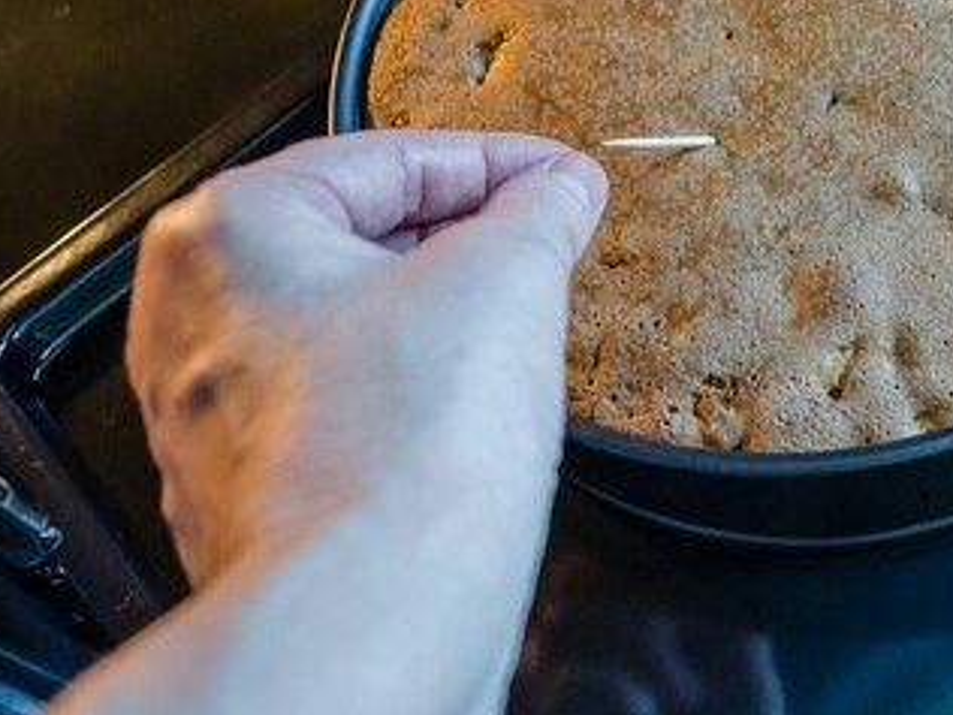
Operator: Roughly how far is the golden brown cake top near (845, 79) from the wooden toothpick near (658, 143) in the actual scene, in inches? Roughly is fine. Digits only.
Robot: 2
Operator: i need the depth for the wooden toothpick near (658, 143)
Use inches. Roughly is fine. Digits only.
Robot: 26
